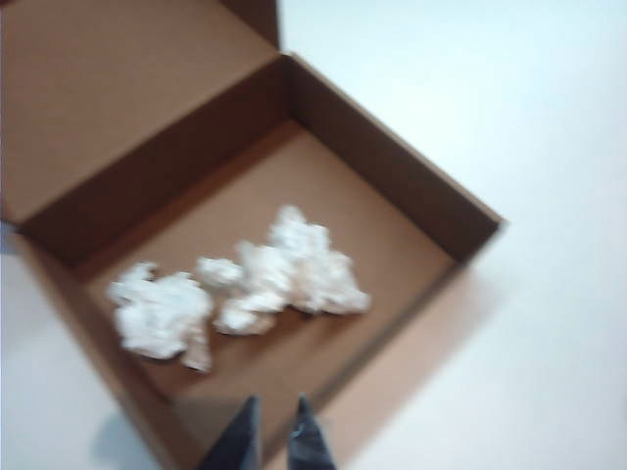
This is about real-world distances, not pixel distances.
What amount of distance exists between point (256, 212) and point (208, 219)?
3.4cm

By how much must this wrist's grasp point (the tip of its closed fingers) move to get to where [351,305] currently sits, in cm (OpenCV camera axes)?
(2.7, 0.3, 16.9)

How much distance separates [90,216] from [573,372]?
310mm

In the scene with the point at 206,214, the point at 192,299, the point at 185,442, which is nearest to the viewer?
the point at 185,442

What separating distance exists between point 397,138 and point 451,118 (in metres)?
0.10

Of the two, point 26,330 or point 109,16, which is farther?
point 109,16

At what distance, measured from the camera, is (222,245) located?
0.30 metres

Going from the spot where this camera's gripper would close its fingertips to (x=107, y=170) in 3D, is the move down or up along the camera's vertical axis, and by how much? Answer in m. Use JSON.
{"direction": "up", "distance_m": 0.077}

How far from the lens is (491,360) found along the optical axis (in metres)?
0.27

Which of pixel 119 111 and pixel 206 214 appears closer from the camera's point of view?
pixel 119 111

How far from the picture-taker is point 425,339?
27.7cm

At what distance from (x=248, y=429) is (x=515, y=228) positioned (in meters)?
0.27

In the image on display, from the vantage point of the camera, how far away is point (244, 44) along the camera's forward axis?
30.2 cm

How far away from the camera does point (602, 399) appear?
0.26 meters

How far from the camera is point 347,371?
0.873ft

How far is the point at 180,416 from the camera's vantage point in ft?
0.84

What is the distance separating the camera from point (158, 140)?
10.85 inches

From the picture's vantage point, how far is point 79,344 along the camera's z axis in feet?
0.71

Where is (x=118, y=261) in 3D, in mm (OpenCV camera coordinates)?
(-137, 17, 299)

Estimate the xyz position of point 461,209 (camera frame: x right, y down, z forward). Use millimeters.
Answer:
(80, -16, 256)

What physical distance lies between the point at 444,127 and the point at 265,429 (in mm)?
249

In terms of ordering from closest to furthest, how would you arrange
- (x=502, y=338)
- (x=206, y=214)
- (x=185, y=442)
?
(x=185, y=442) < (x=502, y=338) < (x=206, y=214)

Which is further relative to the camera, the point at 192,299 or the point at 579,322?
the point at 579,322

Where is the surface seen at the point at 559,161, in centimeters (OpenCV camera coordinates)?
(17.6, -5.6, 33.0)

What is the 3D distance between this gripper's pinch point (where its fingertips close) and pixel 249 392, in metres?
0.18

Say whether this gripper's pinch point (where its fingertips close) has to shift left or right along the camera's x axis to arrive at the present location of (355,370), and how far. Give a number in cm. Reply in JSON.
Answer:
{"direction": "right", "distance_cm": 2.9}

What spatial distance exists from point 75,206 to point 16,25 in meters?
0.16
